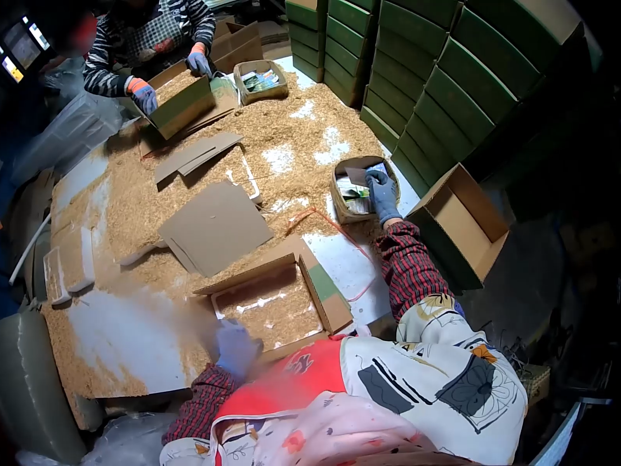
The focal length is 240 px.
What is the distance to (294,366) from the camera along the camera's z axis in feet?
1.116

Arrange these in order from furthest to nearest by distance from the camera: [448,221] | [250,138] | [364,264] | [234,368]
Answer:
1. [250,138]
2. [364,264]
3. [448,221]
4. [234,368]

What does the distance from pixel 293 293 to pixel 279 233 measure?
0.206m

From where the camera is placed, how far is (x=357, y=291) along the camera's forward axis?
680mm

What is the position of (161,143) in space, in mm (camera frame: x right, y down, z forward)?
(-596, -368, 781)

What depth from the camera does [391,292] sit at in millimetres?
456

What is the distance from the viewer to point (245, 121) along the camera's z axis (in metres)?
0.784

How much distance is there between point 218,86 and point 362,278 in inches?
37.69

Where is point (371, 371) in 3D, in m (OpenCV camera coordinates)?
(0.077, 0.165, 0.245)

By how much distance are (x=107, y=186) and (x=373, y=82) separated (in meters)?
1.155

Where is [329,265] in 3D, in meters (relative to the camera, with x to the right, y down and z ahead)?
(0.057, 0.095, 0.704)

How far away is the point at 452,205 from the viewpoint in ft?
1.889

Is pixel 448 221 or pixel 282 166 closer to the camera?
pixel 448 221

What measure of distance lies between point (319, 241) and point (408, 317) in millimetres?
404

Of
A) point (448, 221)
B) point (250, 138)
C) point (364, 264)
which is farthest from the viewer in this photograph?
point (250, 138)

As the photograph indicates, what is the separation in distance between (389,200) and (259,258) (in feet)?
1.293

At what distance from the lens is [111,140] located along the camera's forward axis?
813 mm

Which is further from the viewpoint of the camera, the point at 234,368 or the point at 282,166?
the point at 282,166

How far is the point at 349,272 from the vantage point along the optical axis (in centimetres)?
70.2

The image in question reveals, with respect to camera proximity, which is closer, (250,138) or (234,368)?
(234,368)

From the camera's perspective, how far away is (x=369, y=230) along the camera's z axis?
0.719 metres

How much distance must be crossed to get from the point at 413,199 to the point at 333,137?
0.363 m

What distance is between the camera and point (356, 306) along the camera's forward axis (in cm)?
67.2
